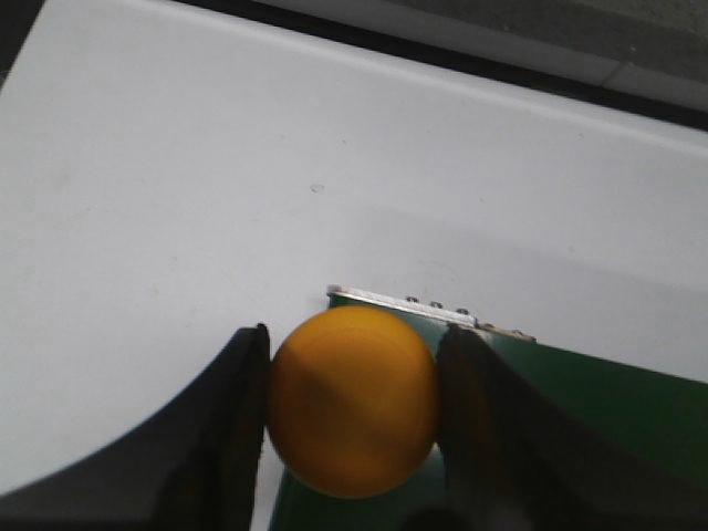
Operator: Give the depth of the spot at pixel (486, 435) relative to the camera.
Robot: 3.8 inches
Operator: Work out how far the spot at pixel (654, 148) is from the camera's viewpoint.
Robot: 15.8 inches
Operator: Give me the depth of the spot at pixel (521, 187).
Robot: 15.2 inches
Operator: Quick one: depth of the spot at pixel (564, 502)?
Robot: 2.6 inches
